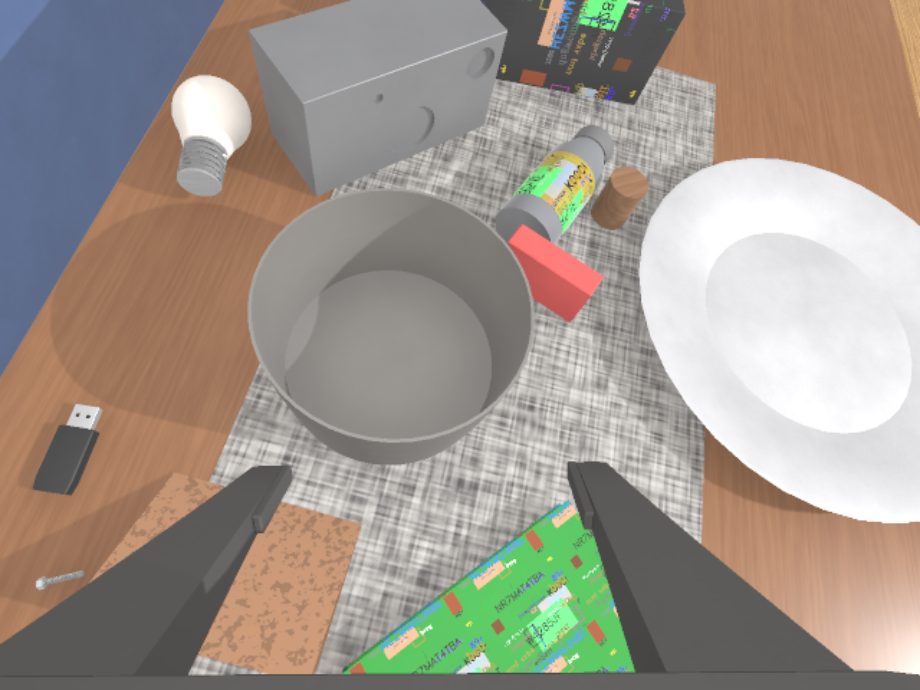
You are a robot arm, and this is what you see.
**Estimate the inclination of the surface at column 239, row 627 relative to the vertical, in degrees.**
59

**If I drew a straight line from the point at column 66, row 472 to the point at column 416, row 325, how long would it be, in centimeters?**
19

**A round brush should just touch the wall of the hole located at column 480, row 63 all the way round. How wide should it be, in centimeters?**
2

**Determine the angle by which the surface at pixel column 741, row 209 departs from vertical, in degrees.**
73

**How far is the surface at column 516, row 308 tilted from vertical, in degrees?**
3

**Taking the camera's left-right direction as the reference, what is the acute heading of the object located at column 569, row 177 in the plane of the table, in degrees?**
56

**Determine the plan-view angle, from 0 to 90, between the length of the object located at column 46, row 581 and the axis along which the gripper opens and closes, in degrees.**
14

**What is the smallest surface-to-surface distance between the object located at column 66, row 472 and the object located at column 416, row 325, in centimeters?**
9

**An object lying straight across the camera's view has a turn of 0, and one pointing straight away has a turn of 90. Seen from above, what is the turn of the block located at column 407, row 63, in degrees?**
35

